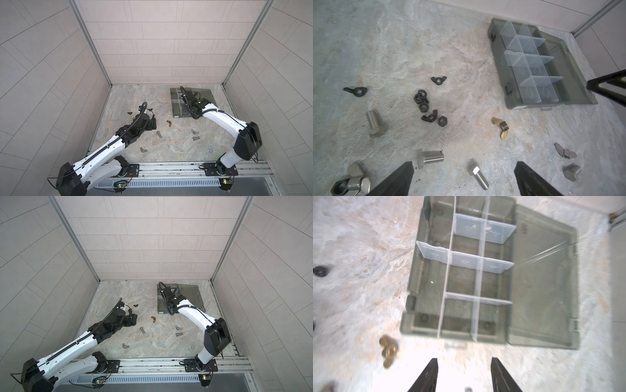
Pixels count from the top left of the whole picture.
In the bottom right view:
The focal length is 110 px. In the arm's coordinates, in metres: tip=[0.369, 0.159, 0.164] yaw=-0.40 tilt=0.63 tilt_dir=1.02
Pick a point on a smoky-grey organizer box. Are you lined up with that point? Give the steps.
Smoky-grey organizer box: pixel (414, 277)
Going straight down, the gripper lands at: (456, 338)
Error right in the image ≈ -0.081 m
Error up in the image ≈ 0.110 m
Image right, in the arm's axes = (cos(yaw), sin(yaw)) = (cos(-0.40), sin(-0.40)) = (0.921, -0.389)
Image up, in the arm's axes = (-sin(yaw), cos(yaw)) = (0.389, 0.921)
Move = error right × image right + error up × image up = -0.081 × (0.921, -0.389) + 0.110 × (0.389, 0.921) = (-0.032, 0.133) m
Goal = tip + move = (0.369, 0.159) + (-0.032, 0.133) = (0.337, 0.292) m
Length of the move = √((-0.032)² + 0.133²) = 0.137 m
Lined up (within 0.02 m)? 0.137 ≥ 0.02, so no
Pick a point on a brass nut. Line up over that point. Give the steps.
Brass nut: pixel (388, 350)
Going straight down, the gripper lands at: (456, 338)
Error right in the image ≈ -0.128 m
Error up in the image ≈ -0.019 m
Image right, in the arm's axes = (cos(yaw), sin(yaw)) = (cos(-0.40), sin(-0.40)) = (0.921, -0.389)
Image up, in the arm's axes = (-sin(yaw), cos(yaw)) = (0.389, 0.921)
Move = error right × image right + error up × image up = -0.128 × (0.921, -0.389) + (-0.019) × (0.389, 0.921) = (-0.125, 0.032) m
Goal = tip + move = (0.369, 0.159) + (-0.125, 0.032) = (0.244, 0.191) m
Length of the move = √((-0.125)² + 0.032²) = 0.129 m
Lined up to begin with (within 0.02 m)? 0.129 ≥ 0.02, so no
